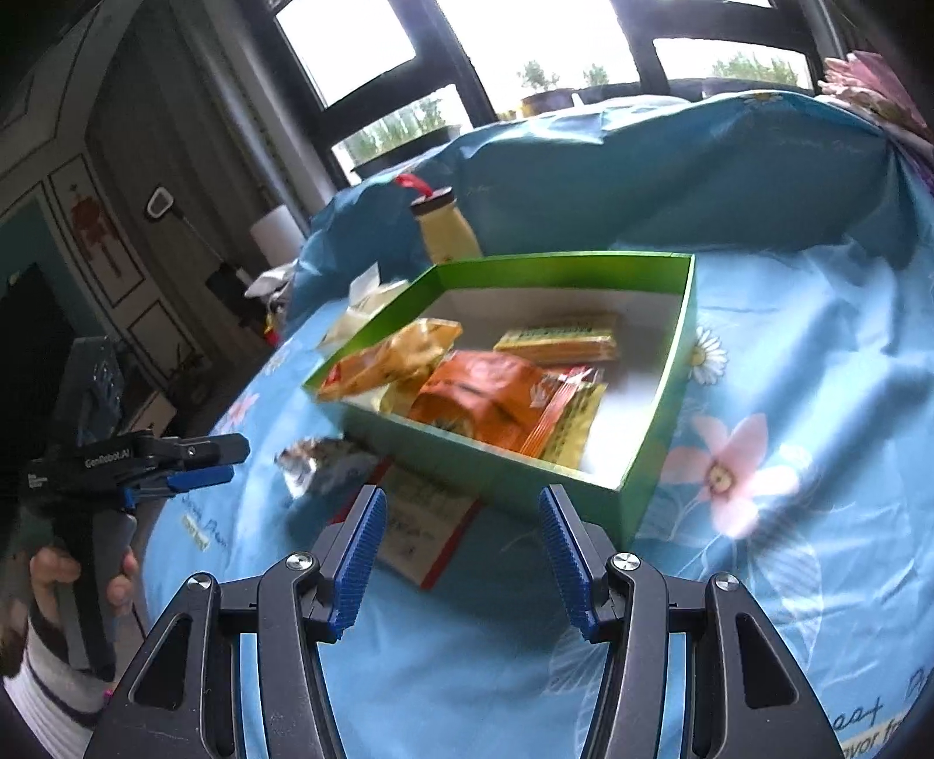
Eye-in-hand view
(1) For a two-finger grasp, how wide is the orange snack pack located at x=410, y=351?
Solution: Around 27 millimeters
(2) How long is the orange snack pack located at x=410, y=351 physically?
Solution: Around 119 millimeters
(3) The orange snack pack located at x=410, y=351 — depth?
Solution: Around 233 millimeters
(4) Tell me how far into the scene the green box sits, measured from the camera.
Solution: Around 247 millimeters
